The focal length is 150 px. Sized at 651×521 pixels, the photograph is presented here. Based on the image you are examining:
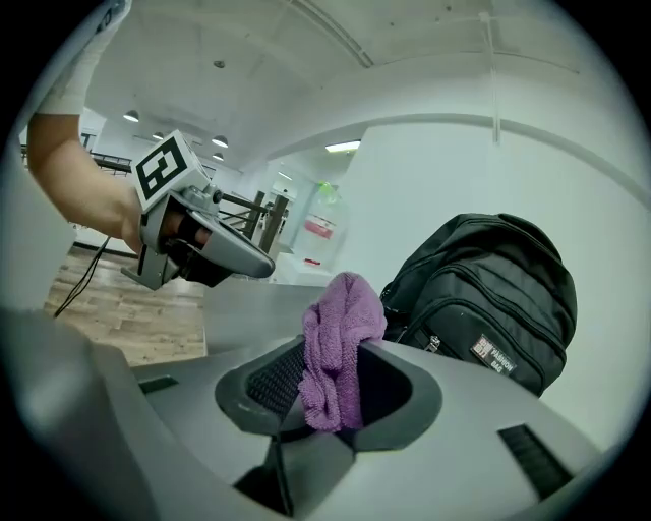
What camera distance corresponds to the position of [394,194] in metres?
0.873

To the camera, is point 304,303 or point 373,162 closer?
point 304,303

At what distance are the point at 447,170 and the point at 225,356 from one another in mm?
1085

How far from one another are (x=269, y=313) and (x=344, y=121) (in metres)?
1.869

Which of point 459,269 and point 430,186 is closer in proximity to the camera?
point 459,269

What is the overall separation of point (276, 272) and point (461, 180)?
4.086 ft

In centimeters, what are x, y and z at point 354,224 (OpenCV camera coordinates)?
(17.8, -26.8, 105.5)

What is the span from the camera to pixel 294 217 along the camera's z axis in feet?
14.897

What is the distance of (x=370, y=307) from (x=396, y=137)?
4.344 ft

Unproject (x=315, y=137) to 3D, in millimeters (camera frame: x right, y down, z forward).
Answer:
(-175, -1628, 1679)

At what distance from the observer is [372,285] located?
893 millimetres

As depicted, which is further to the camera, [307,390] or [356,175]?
[356,175]

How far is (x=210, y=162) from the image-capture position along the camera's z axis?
12.868 feet

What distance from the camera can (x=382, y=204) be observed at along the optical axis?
0.920 metres

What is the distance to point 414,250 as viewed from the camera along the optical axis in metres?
0.753

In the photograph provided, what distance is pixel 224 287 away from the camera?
54.9 centimetres

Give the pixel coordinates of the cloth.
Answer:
(335, 350)

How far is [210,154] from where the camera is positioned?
380.9 centimetres
